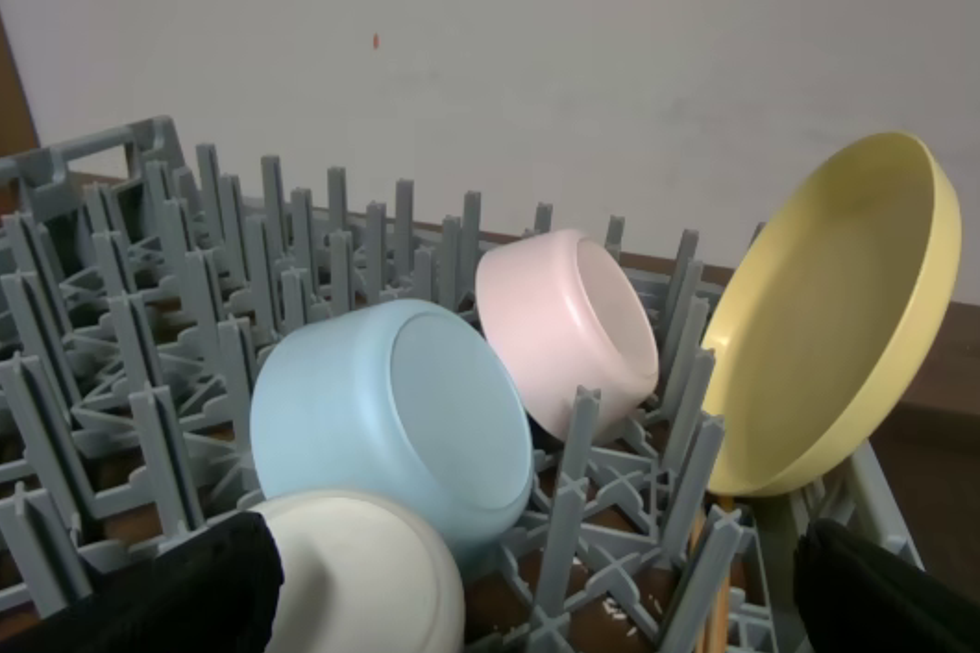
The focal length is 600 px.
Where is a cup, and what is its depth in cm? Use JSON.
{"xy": [566, 330], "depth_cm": 27.5}
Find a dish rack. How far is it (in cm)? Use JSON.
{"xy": [122, 302], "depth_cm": 26.5}
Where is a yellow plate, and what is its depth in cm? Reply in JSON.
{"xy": [838, 293], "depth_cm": 29.8}
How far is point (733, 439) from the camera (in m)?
0.32
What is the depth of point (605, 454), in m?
0.33
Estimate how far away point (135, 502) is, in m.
0.28
